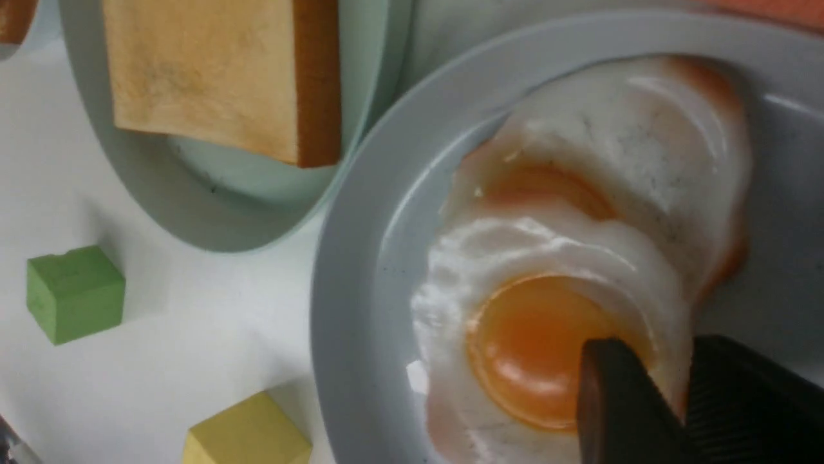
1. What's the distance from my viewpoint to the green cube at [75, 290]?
0.300 meters
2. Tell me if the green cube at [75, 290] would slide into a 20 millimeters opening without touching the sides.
No
